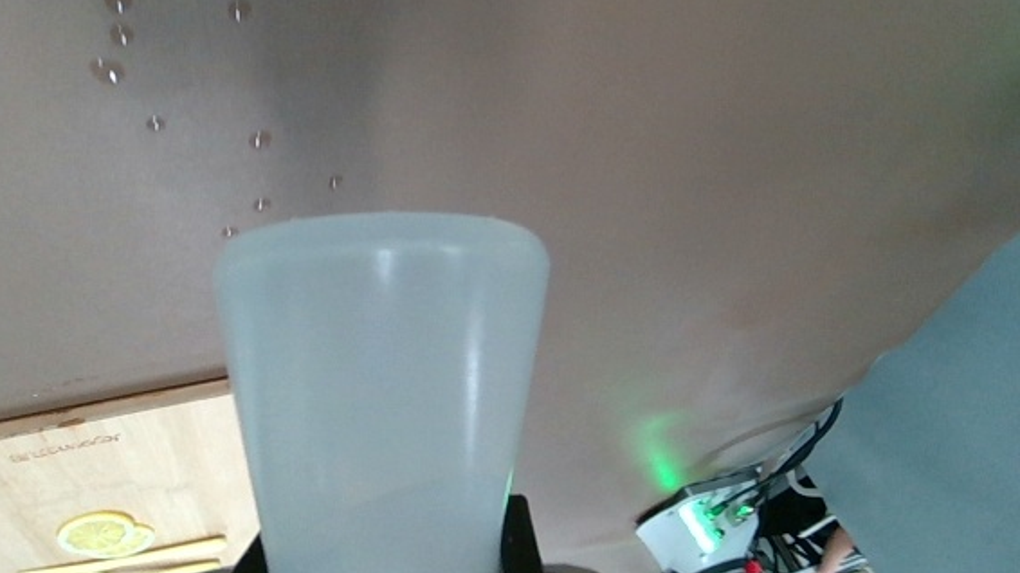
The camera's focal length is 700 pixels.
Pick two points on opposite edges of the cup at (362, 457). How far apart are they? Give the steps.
Real size ≈ 5.0 cm
Edge pixels: (249, 457), (514, 457)
Size in the image = 514 - 249 = 265 px
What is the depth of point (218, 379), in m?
0.51
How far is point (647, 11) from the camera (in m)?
0.38
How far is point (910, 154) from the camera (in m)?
0.58
